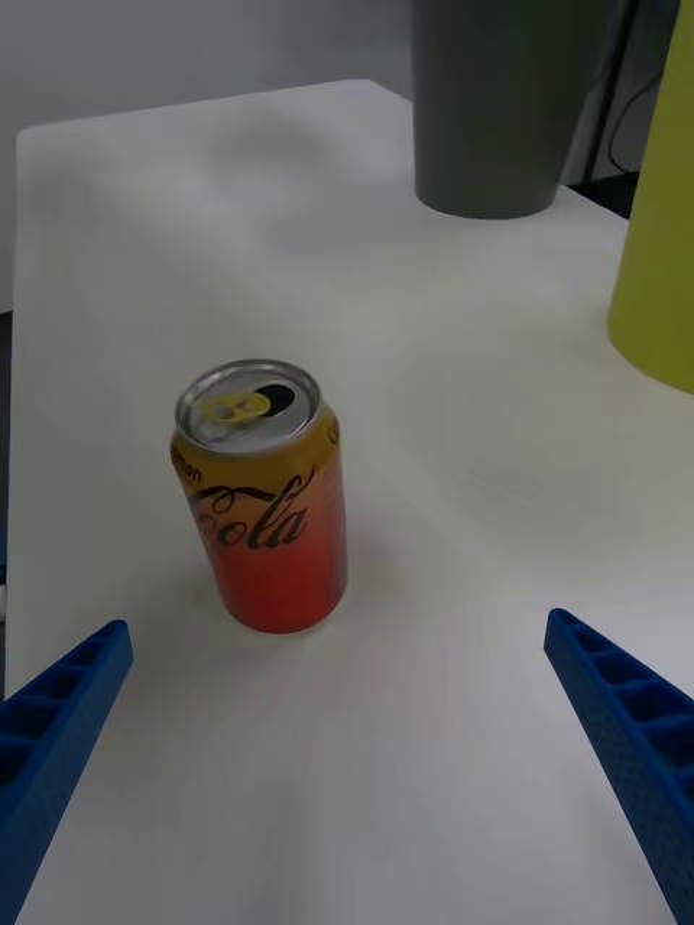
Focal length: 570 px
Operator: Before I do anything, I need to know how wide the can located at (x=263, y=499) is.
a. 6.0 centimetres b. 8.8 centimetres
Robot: a
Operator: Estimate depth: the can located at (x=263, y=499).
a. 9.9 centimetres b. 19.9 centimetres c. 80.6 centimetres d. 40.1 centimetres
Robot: b
